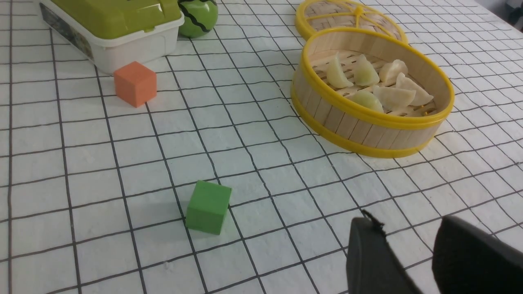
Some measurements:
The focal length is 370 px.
[request] Width of the dumpling @ 365,74 greater than 6.1 centimetres? Reply YES or NO.
[reply] NO
[request] Width of the green cube @ 211,194 greater than 7 centimetres? Reply YES or NO.
[reply] NO
[request] Which lies at a shorter distance from the camera: the green cube @ 211,194 or the dumpling @ 365,74?
[reply] The green cube
